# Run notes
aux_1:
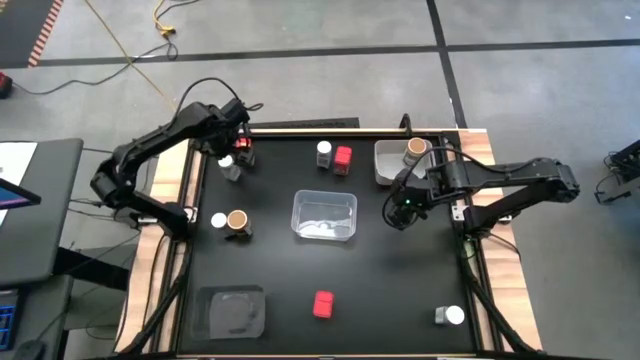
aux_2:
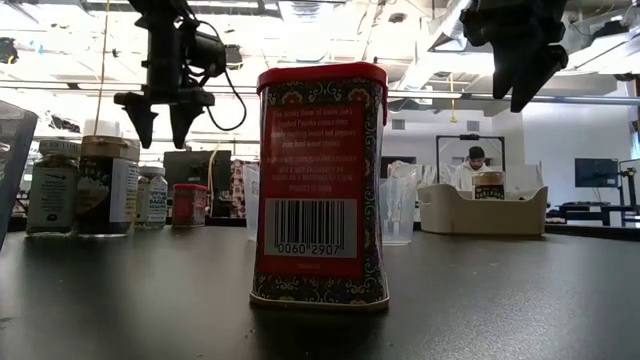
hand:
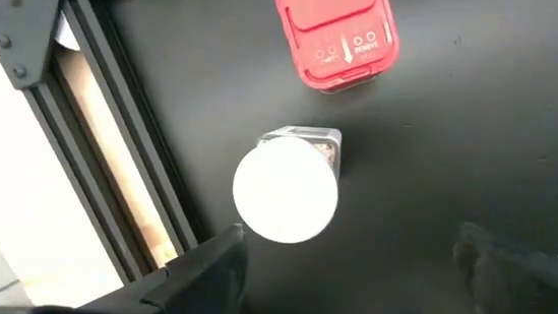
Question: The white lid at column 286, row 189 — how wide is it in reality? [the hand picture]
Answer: The white lid at column 286, row 189 has a width of 4.5 cm.

